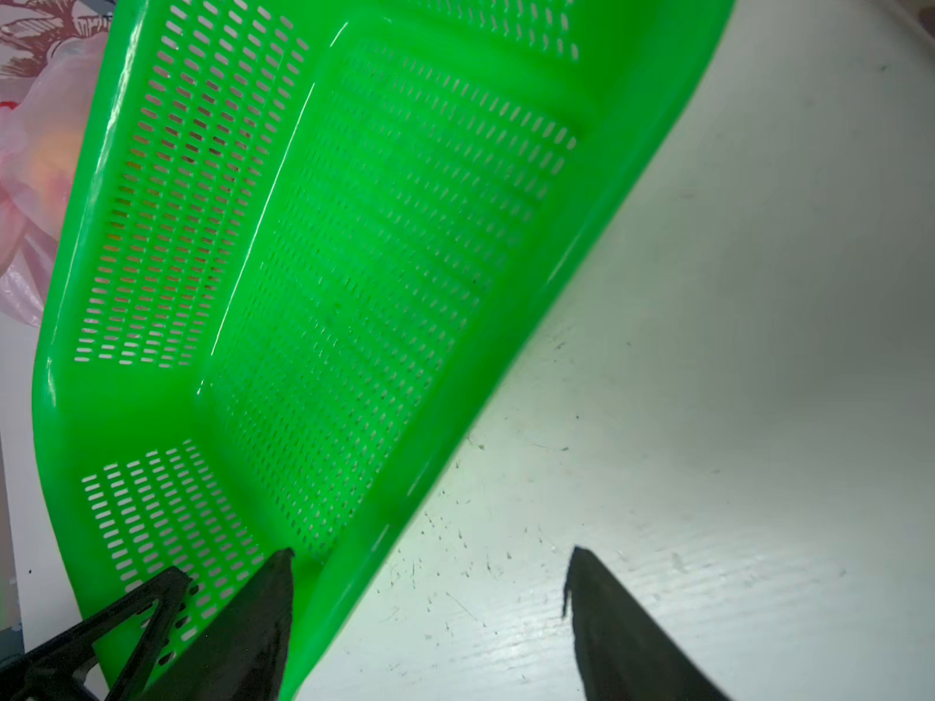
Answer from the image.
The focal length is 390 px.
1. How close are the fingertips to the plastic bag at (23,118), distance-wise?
0.36 m.
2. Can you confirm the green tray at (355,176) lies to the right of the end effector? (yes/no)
No.
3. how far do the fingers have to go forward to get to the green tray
0.20 m.
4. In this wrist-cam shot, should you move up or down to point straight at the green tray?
Up.
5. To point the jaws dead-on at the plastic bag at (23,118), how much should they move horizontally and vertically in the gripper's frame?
Left: 0.26 m and up: 0.10 m.
